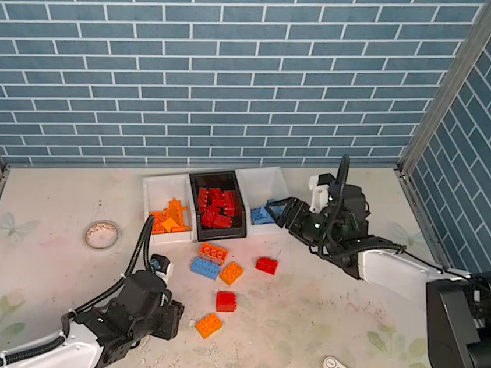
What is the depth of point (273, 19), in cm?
93.4
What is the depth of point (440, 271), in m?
0.557
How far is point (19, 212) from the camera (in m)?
1.130
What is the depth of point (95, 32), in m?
0.956
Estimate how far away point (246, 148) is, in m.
1.229
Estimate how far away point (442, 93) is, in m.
1.064
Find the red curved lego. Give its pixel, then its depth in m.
(262, 264), 1.014 m
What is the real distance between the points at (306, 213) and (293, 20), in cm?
42.9
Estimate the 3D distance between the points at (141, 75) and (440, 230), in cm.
87.4
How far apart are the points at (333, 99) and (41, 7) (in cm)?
72.7
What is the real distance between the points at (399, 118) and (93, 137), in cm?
83.4
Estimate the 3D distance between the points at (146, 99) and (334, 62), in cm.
46.6
